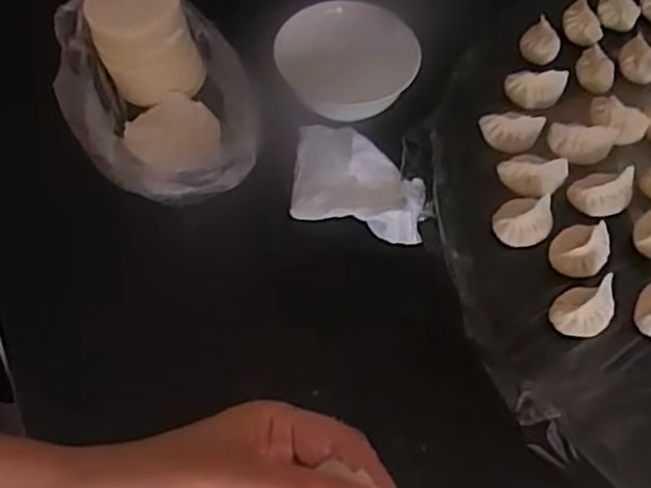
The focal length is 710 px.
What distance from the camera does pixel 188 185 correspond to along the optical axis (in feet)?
1.85

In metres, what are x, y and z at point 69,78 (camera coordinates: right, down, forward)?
(-0.214, -0.140, 0.593)

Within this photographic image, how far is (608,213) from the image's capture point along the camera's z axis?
20.92 inches

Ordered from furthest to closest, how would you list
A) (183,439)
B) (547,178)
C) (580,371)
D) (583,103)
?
1. (583,103)
2. (547,178)
3. (580,371)
4. (183,439)

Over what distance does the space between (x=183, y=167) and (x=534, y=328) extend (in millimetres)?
296

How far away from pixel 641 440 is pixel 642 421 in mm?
12

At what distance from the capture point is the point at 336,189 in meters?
0.57

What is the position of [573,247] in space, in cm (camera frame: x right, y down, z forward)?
(17.5, 0.2, 49.4)

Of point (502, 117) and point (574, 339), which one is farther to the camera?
point (502, 117)

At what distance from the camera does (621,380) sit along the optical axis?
0.47 metres

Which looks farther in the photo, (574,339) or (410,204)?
(410,204)

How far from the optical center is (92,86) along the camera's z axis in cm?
59.4

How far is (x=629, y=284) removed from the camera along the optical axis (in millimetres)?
502

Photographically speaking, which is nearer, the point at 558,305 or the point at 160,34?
the point at 558,305

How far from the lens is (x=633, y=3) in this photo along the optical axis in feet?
2.08

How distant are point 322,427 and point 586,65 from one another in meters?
0.47

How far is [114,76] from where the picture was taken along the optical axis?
618 mm

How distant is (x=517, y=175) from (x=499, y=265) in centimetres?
7.2

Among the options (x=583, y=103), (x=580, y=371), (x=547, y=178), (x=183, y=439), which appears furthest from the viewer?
(x=583, y=103)

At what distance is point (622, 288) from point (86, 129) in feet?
1.42

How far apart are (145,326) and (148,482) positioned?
14.07 inches

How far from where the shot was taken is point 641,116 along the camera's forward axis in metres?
0.56

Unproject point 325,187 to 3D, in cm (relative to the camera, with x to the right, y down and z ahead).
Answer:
(0.0, -4.7, 57.3)
